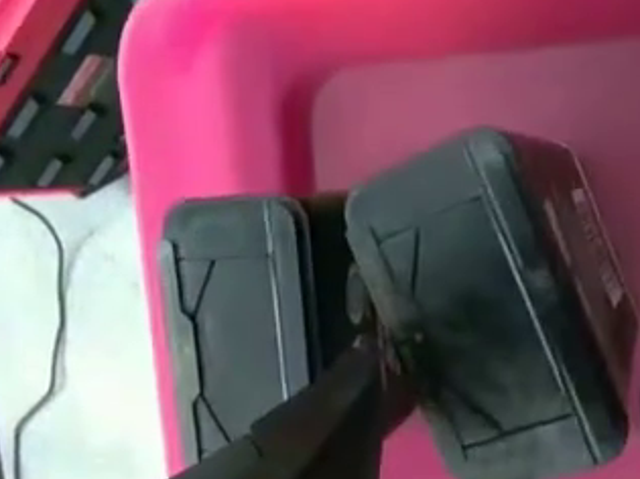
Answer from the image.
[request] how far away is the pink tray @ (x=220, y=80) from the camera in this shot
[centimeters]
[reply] Maybe 16.4 centimeters.
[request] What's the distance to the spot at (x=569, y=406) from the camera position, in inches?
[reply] Roughly 3.8 inches.
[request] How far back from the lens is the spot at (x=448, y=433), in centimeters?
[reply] Around 10.5 centimeters.
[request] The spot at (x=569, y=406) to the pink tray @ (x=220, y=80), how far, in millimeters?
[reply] Roughly 111 millimeters in a straight line.
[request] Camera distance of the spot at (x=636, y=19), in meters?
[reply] Around 0.146 meters.
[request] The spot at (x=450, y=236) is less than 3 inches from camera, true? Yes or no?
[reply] No
